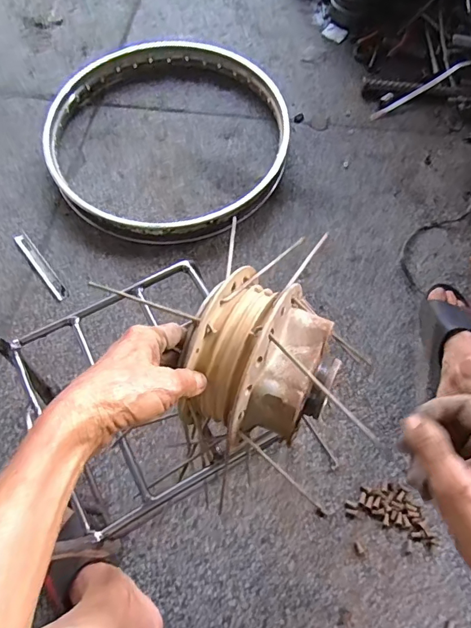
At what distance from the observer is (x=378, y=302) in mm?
769

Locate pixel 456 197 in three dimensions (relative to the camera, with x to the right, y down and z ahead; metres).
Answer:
(0.420, -0.221, 0.852)

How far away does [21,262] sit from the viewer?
797mm

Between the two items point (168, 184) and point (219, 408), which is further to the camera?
point (168, 184)

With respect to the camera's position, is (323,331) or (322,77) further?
(322,77)

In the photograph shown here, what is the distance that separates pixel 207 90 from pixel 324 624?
100.7cm

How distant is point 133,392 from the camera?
0.280 metres

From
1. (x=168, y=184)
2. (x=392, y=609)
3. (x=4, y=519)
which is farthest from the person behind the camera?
(x=168, y=184)

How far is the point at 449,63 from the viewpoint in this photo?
3.204 feet

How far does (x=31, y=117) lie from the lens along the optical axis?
958 mm

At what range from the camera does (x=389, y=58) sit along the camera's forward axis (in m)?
0.973

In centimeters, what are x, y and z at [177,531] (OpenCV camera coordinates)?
(-8.1, 30.3, 62.0)

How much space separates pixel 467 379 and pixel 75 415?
0.519 meters

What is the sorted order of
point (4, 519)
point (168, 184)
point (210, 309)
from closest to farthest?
1. point (4, 519)
2. point (210, 309)
3. point (168, 184)

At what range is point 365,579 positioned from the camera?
1.972 feet

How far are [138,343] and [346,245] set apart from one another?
0.590 metres

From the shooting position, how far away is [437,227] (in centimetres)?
82.5

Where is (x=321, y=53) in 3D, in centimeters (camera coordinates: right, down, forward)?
(20.1, -60.6, 103.8)

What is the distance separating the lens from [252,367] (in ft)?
1.131

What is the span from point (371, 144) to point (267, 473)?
678mm

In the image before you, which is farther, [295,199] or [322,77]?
[322,77]

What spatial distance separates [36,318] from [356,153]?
0.687 metres

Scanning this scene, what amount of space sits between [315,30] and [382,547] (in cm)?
109.8
